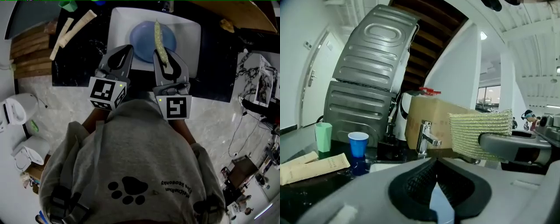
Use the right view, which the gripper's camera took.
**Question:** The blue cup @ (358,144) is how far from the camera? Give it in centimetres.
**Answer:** 25.2

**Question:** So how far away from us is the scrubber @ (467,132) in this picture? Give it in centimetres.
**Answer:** 12.6

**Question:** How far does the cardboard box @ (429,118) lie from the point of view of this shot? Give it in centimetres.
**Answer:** 47.6

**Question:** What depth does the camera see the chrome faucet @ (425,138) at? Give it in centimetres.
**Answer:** 35.8

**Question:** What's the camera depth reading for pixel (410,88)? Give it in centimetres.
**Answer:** 235.9

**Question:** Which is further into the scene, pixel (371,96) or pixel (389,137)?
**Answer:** pixel (371,96)

